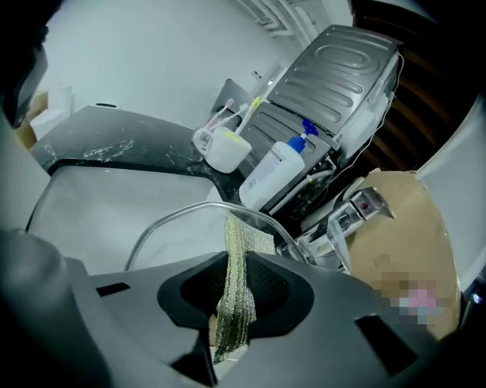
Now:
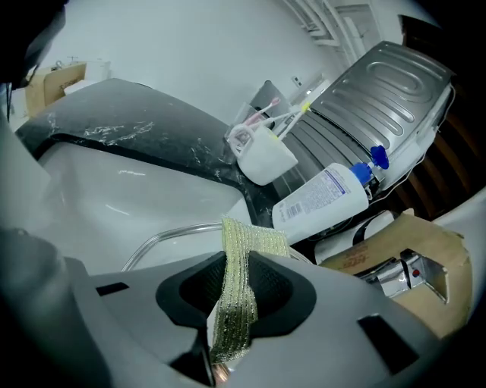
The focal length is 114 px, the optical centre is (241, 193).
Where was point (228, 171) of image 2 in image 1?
[199, 167]
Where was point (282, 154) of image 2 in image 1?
[236, 145]
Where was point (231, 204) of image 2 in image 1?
[206, 191]
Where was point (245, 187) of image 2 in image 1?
[214, 176]
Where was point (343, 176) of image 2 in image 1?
[280, 149]
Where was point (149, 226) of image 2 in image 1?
[144, 220]
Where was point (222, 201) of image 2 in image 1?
[198, 191]
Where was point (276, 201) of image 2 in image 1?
[241, 182]
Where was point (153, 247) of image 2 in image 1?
[150, 235]
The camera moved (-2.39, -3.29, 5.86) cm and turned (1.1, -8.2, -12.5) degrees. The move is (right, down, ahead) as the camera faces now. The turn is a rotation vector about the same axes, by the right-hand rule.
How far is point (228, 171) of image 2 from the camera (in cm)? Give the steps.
In image 1: (199, 167)
Lens distortion: small
Corrected for the turn = (199, 167) rotated by (-1.1, 8.2, 12.5) degrees = (223, 164)
Disparity in y = 164 - 171 = -7 px, too small to triangulate
Depth ~ 20.3 cm
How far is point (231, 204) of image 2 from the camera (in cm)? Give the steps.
In image 1: (206, 191)
Lens distortion: small
Corrected for the turn = (206, 191) rotated by (-1.1, 8.2, 12.5) degrees = (224, 188)
Disparity in y = 188 - 204 = -16 px
Pixels from centre = 188 - 193 = -5 px
Depth = (focal length * move down - pixels from centre * move ahead) / disparity = (114 * (-3.29) - (-5) * 5.86) / (-16) = (-375.06 - (-29.3)) / (-16) = -345.76 / (-16) = 21.6 cm
